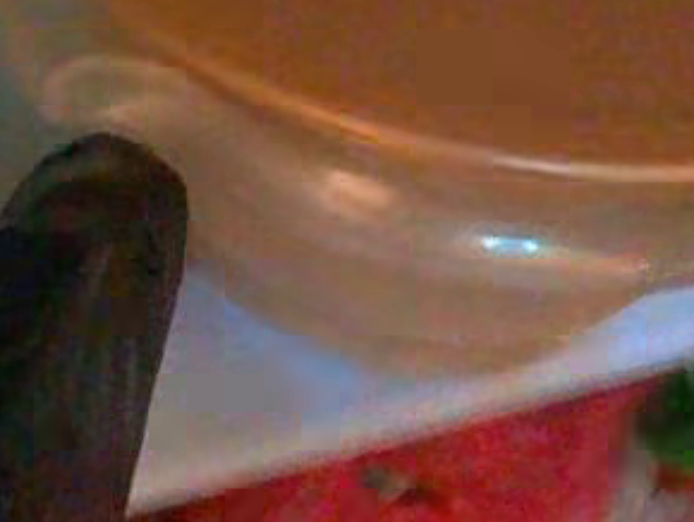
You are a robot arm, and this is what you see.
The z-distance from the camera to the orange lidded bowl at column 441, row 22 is 4.5 inches.
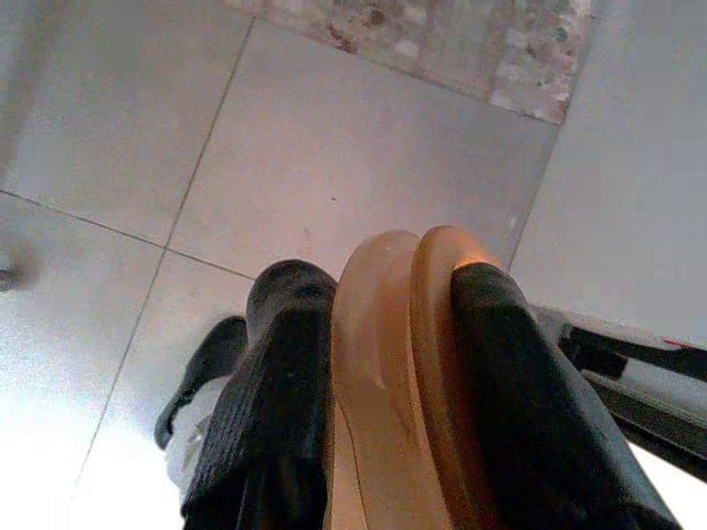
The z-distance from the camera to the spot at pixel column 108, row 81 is 22.2 inches.
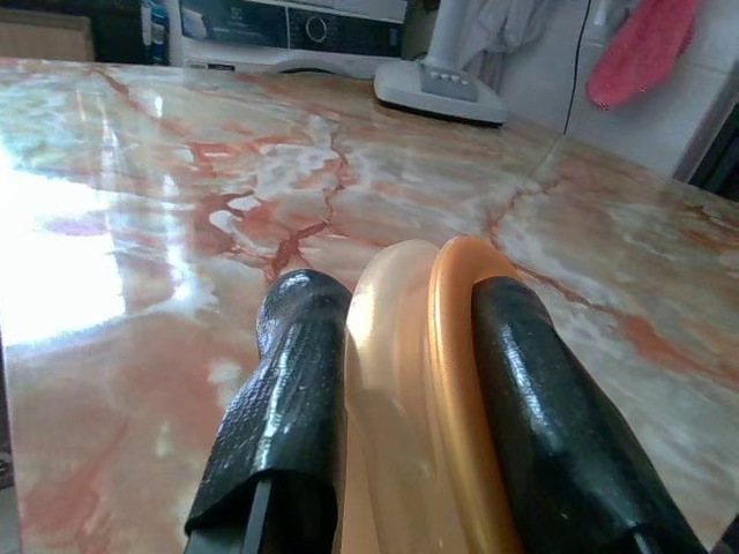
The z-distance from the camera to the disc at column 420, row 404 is 2.9 inches.
